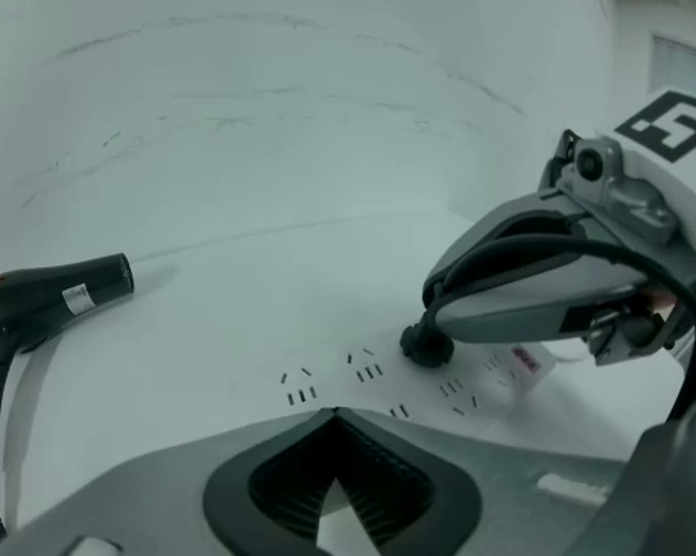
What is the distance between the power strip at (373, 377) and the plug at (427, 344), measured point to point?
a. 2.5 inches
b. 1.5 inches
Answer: b. 1.5 inches
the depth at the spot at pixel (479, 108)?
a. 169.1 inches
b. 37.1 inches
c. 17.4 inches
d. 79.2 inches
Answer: c. 17.4 inches
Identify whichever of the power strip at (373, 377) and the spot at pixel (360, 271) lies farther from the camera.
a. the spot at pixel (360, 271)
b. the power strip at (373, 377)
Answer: a. the spot at pixel (360, 271)
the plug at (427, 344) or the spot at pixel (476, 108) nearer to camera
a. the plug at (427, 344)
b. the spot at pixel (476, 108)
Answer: a. the plug at (427, 344)
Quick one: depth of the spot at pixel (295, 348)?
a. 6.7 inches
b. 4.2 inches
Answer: a. 6.7 inches
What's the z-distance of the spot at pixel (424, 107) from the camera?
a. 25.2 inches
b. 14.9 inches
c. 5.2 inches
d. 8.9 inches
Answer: b. 14.9 inches
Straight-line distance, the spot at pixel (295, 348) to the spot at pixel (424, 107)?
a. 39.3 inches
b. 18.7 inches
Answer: b. 18.7 inches
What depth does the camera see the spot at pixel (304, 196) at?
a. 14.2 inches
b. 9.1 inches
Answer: a. 14.2 inches
